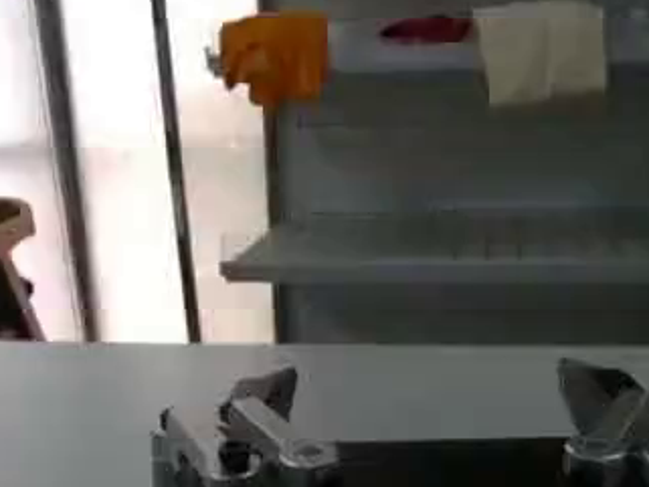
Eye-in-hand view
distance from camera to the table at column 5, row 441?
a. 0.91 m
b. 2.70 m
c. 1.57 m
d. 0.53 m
d.
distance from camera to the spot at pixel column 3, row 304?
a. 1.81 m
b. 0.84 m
a.
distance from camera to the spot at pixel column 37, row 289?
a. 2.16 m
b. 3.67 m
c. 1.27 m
a.
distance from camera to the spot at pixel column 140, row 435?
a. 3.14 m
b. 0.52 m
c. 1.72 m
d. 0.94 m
b.
